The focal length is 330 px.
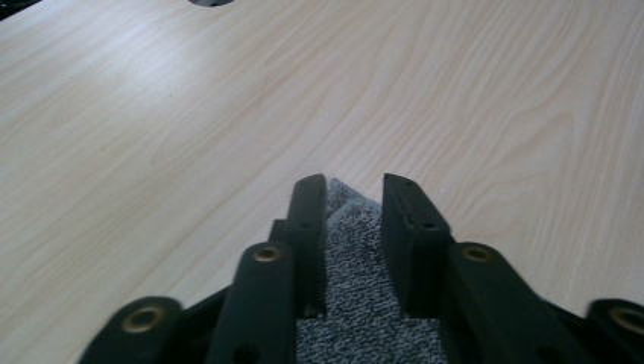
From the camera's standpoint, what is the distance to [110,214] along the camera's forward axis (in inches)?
6.93

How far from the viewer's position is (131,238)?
0.17 meters

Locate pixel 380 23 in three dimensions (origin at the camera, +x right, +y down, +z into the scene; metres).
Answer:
(0.045, -0.123, 0.253)

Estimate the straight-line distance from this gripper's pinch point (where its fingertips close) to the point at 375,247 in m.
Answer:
0.06

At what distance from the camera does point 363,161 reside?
0.647 ft

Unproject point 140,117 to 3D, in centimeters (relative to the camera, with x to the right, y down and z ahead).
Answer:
(-11.4, -4.1, 20.5)

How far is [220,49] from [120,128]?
0.09 meters

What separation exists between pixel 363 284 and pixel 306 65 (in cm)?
15.3

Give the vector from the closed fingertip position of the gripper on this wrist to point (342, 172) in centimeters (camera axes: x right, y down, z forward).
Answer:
(0.2, -1.3, 8.0)

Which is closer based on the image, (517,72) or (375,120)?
(375,120)

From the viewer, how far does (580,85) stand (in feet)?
0.76

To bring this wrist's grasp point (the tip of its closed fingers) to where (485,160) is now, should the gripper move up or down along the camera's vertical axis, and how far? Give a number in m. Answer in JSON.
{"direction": "up", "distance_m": 0.021}

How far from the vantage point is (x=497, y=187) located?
0.631ft

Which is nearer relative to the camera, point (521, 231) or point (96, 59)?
point (521, 231)

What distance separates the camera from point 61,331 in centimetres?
15.0

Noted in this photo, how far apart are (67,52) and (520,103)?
1.028 ft

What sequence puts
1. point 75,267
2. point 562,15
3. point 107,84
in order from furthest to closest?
1. point 562,15
2. point 107,84
3. point 75,267

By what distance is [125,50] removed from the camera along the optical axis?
230mm

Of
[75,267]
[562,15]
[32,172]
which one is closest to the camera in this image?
[75,267]

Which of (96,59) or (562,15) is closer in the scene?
(96,59)

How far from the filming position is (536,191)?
0.19 metres

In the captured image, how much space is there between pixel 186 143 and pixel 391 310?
0.485ft

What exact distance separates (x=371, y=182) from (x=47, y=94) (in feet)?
0.70

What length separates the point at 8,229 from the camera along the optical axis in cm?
17.0

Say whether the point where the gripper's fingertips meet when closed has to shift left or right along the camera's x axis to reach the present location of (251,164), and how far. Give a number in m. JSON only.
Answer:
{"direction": "left", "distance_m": 0.051}

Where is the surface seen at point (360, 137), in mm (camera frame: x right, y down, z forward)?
(24, -28, 205)

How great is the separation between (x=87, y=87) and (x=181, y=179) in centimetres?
10.0
